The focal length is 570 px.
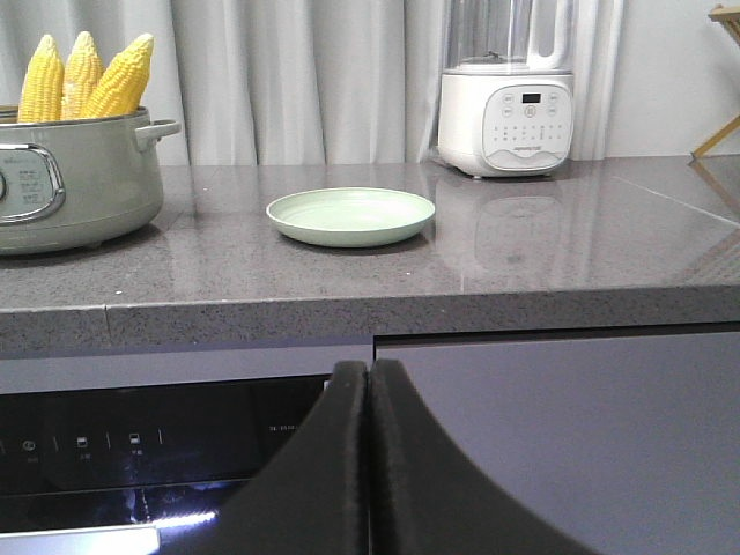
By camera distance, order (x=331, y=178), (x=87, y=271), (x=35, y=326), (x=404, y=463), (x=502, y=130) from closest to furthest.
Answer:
1. (x=404, y=463)
2. (x=35, y=326)
3. (x=87, y=271)
4. (x=502, y=130)
5. (x=331, y=178)

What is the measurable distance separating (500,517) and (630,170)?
3.531ft

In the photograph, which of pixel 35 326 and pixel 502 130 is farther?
pixel 502 130

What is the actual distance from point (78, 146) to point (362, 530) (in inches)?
22.51

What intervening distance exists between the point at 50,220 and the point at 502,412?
1.565 feet

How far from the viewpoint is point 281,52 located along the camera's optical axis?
1.025m

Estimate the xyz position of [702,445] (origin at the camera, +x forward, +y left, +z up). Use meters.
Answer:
(0.608, -0.343, -0.195)

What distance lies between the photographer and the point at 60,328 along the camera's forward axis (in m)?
0.480

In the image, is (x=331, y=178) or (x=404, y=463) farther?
(x=331, y=178)

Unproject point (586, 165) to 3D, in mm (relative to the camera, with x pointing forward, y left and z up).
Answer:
(1064, -391, 175)

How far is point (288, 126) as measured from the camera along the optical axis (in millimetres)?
1071

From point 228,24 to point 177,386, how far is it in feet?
2.279

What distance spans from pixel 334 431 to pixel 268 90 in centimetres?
104.2

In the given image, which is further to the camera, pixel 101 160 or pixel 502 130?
pixel 502 130

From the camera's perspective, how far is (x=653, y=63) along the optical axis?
109.8 centimetres

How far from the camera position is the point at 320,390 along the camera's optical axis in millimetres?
546

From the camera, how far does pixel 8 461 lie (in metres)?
0.534

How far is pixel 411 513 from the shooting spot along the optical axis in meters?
0.066

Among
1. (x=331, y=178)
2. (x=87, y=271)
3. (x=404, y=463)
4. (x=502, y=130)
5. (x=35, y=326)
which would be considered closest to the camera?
(x=404, y=463)

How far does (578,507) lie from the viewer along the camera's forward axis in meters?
0.622

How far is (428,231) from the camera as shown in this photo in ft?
2.210

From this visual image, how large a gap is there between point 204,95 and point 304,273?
63.7 centimetres

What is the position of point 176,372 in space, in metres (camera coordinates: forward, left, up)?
(0.521, 0.181, -0.102)
